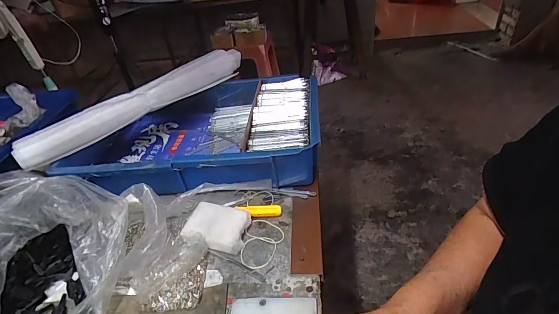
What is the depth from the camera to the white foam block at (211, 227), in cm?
46.2
